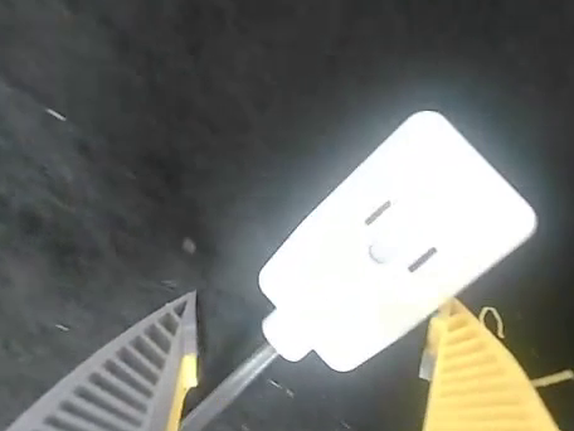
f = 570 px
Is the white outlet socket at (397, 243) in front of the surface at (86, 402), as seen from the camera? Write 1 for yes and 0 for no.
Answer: 0
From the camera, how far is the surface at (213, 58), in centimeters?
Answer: 12.7 cm.
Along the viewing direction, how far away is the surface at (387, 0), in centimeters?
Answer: 12.2 cm.
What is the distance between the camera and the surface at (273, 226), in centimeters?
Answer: 13.8 cm.
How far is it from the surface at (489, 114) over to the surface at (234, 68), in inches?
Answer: 2.2 in.
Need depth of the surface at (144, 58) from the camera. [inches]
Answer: 5.0 in.
